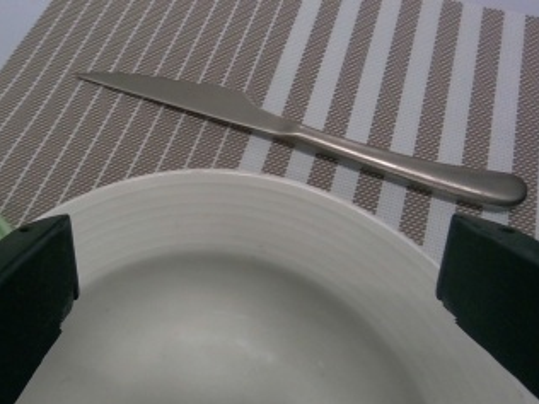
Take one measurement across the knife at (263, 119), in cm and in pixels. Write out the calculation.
Real span ≈ 21.9 cm
Edges: (103, 71), (522, 198)
Span in the image = √((522 − 103)² + (198 − 71)²) = 438 px
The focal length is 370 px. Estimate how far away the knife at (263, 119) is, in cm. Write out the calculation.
Distance = focal length × real span / span in the image = 370 × 21.9 / 438 = 18.5 cm
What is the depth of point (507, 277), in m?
0.075
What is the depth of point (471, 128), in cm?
18.4
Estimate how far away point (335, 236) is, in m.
0.134
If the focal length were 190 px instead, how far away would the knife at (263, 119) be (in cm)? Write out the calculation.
Distance = focal length × real span / span in the image = 190 × 21.9 / 438 = 9.5 cm
